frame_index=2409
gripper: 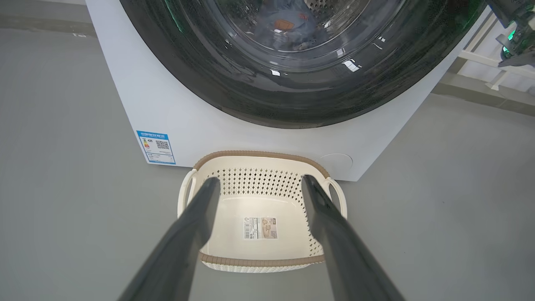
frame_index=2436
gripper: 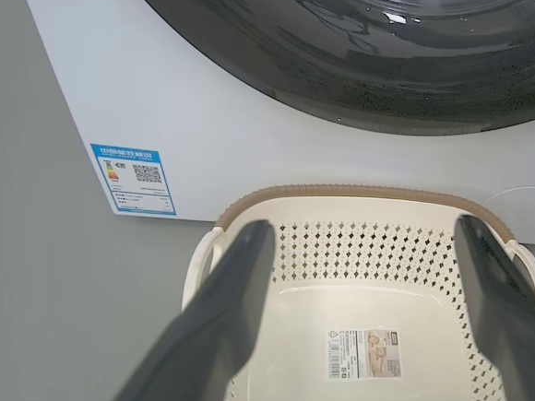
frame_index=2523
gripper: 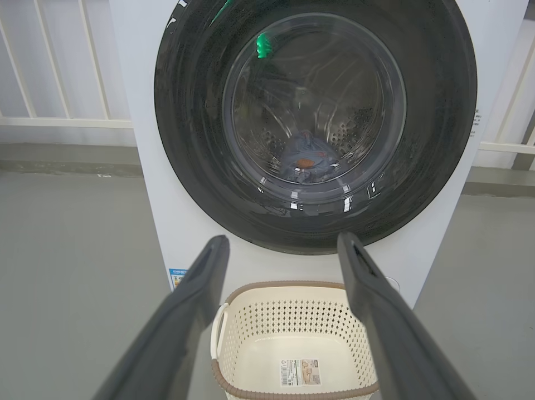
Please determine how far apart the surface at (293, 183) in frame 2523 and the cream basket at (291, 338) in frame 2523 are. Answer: A straight line from the surface at (293, 183) in frame 2523 to the cream basket at (291, 338) in frame 2523 would be 33.2 centimeters long.
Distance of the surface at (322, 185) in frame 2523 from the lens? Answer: The surface at (322, 185) in frame 2523 appears at a camera distance of 51.9 centimeters.
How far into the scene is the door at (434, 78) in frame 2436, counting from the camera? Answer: The camera sees the door at (434, 78) in frame 2436 at a depth of 32.1 centimeters.
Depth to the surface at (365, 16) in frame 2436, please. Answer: The distance from the camera to the surface at (365, 16) in frame 2436 is 31.7 centimeters.
